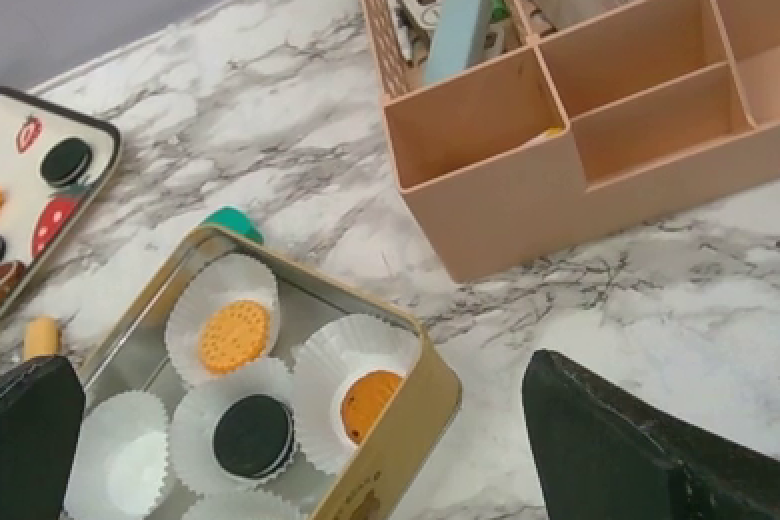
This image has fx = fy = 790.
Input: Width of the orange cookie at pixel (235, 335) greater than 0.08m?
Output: No
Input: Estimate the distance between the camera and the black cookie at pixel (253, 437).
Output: 0.425m
